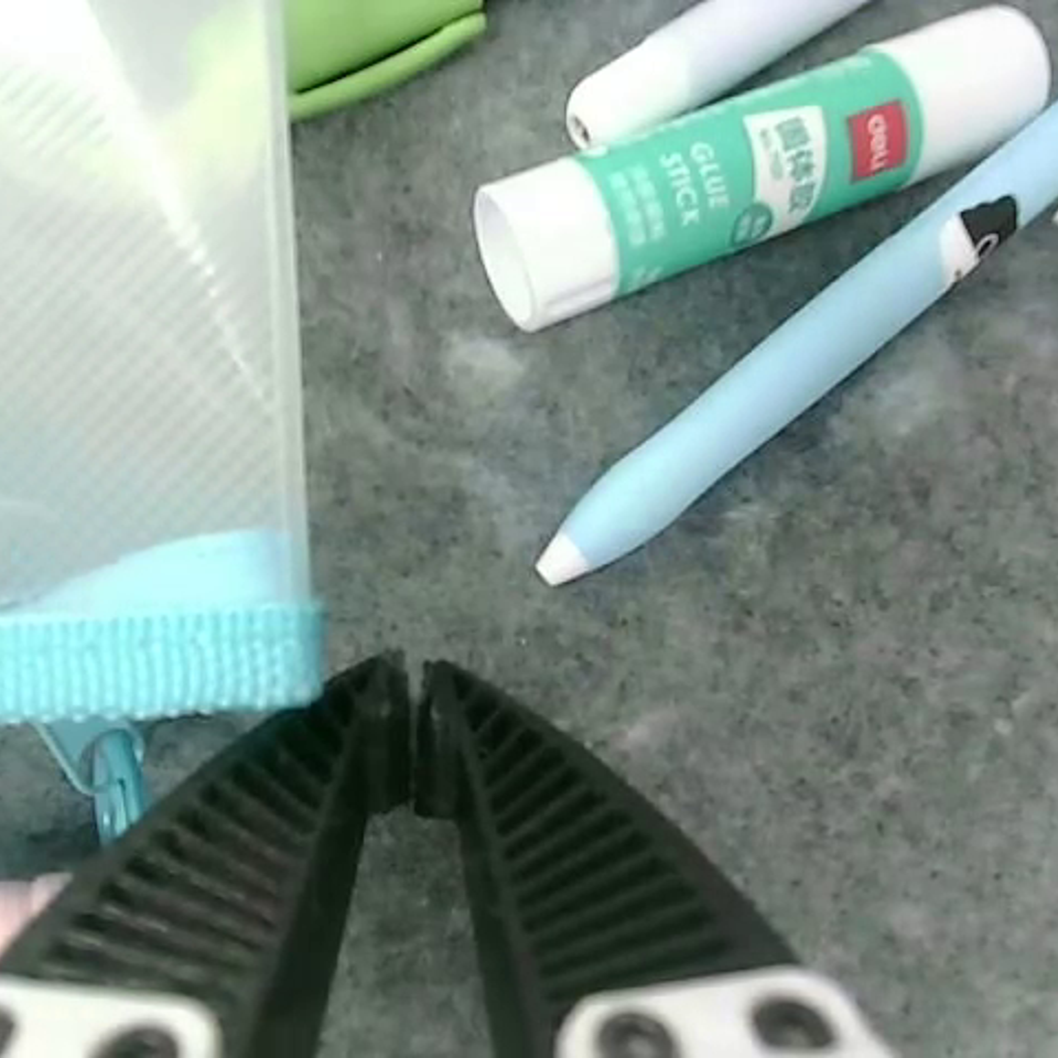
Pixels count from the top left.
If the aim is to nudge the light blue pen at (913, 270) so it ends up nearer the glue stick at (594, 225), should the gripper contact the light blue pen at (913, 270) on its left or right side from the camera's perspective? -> right
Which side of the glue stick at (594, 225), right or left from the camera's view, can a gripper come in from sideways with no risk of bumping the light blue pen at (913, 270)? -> left
